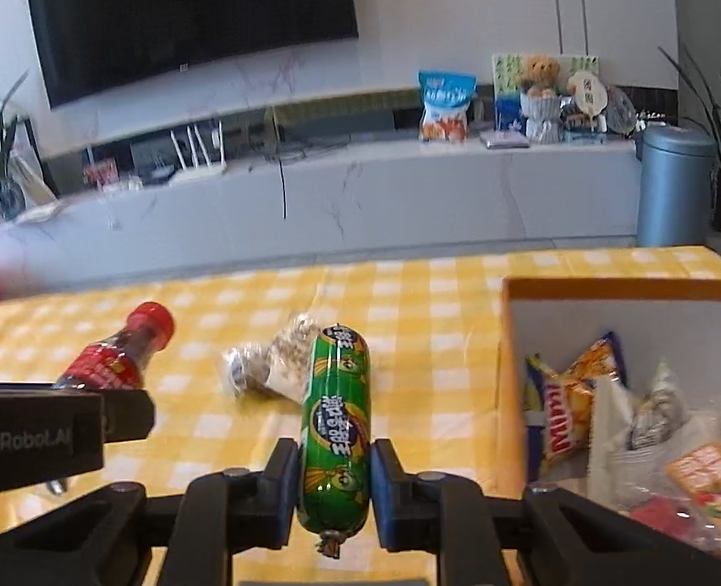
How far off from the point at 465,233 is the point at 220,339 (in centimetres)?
124.0

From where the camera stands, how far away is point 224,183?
5.278 feet

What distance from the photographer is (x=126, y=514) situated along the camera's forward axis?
0.247 feet

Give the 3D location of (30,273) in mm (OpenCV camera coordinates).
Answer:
(-1353, -102, 1815)

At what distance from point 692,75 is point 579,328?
1.824 meters

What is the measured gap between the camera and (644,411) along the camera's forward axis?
25.3cm

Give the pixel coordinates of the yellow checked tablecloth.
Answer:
(413, 307)

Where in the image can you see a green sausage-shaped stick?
[337, 431]

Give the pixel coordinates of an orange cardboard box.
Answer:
(680,290)

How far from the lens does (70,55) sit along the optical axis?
5.084 feet

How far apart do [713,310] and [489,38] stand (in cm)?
155.7

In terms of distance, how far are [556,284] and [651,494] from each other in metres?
0.141

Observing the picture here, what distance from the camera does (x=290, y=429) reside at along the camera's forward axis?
1.258 feet

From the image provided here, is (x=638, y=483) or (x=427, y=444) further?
(x=427, y=444)

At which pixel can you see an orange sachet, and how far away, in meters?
[718,482], 0.193 meters

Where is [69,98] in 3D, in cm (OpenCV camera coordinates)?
(-108.7, -76.0, 163.1)

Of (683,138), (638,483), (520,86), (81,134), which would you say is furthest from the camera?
(81,134)

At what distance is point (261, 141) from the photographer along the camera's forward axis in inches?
69.86

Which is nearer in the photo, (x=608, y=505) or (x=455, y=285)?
(x=608, y=505)

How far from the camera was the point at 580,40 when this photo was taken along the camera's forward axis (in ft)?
5.010

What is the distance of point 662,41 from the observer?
147.8 centimetres
